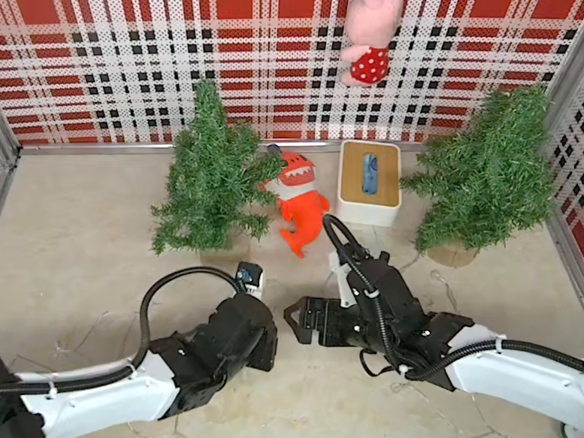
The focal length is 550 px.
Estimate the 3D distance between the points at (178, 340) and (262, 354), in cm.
14.6
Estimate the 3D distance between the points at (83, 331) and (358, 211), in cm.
55.9
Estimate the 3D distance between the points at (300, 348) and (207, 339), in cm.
31.0
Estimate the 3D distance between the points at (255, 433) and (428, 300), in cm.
38.4
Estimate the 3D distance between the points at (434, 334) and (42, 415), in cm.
43.3
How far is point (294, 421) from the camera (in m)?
0.847
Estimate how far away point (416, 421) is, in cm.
85.5
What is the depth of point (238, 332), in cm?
63.7
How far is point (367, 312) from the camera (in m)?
0.689
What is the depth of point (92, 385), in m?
0.520
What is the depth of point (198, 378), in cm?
61.9
